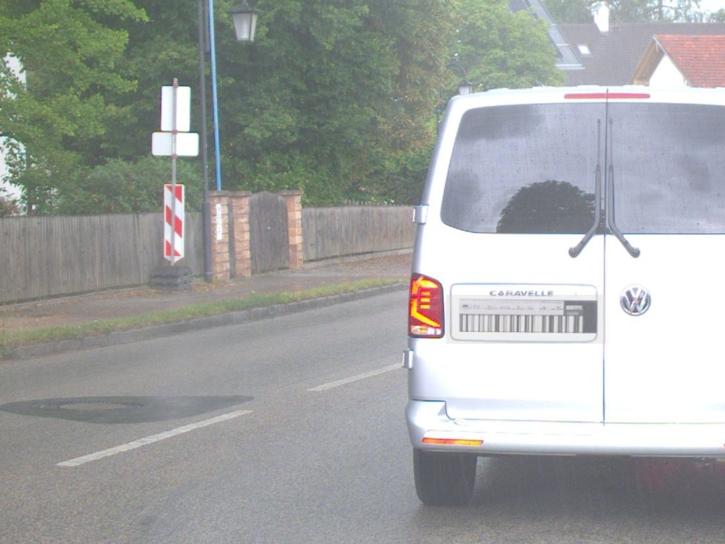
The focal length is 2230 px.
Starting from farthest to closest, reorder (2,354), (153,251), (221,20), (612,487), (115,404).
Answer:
1. (221,20)
2. (153,251)
3. (2,354)
4. (115,404)
5. (612,487)

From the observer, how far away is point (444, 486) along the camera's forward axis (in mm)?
9573

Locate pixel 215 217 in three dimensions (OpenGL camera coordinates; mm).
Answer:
(-2257, 835, -34397)

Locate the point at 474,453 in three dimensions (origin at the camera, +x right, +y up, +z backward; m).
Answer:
(0.48, -0.77, -9.58)

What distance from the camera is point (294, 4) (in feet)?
128

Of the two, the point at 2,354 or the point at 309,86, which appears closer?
the point at 2,354

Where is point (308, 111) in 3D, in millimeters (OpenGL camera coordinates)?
(-986, 2894, -40460)

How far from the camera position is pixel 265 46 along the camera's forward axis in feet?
131

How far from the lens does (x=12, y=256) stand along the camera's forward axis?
25.8 m

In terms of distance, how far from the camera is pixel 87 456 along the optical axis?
12625mm

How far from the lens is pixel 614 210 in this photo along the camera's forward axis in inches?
374

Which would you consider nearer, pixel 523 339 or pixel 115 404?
pixel 523 339

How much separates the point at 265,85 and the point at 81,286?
41.5ft

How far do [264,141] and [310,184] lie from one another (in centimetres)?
251

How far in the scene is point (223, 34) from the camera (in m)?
39.5

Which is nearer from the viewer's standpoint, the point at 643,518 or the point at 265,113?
the point at 643,518

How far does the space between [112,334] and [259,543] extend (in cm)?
1173

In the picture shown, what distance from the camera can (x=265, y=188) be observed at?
40.1 meters

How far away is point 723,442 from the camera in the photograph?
9374mm

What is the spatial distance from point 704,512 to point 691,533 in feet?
0.36

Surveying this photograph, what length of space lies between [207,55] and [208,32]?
104cm

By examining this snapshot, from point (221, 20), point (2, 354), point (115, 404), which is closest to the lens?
point (115, 404)

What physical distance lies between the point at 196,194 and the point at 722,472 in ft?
75.6
